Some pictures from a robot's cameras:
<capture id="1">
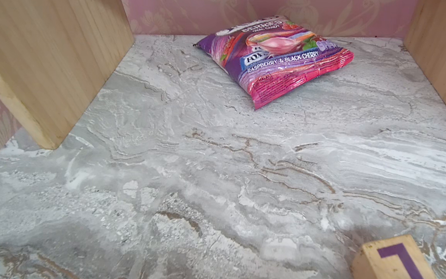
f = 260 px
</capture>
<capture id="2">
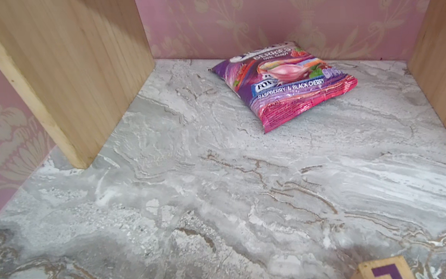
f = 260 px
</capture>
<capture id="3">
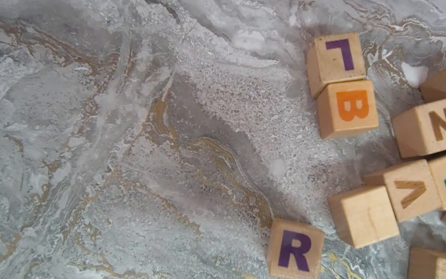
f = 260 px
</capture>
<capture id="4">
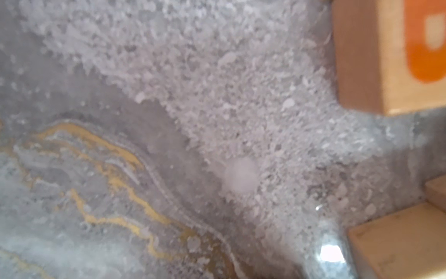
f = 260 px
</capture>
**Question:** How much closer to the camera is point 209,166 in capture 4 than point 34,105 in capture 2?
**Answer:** 148 mm

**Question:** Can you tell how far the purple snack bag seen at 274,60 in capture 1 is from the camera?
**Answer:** 259 mm

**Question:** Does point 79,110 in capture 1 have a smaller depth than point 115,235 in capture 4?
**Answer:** no

